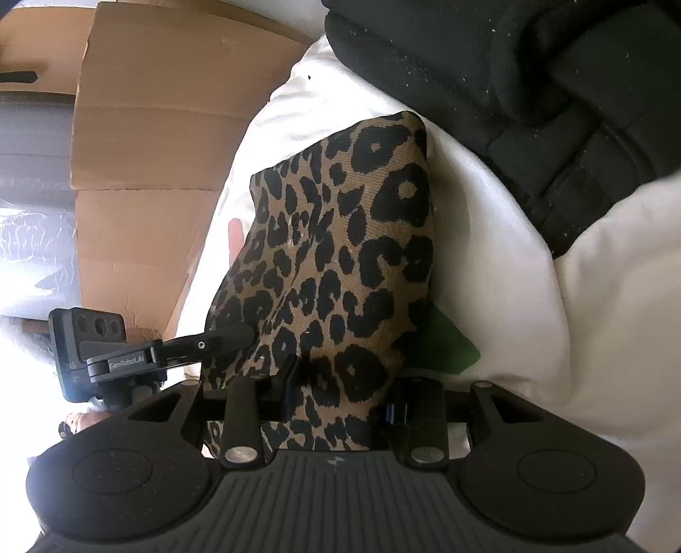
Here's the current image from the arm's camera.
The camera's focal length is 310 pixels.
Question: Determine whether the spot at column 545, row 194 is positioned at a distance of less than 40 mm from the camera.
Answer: no

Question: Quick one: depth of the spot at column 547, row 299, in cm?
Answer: approx. 8.9 cm

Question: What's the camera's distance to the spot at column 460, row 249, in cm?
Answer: approx. 11.5 cm

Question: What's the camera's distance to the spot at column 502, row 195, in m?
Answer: approx. 0.101 m

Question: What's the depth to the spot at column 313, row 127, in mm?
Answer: approx. 206 mm

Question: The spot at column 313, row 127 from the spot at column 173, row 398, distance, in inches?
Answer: approx. 7.8 in

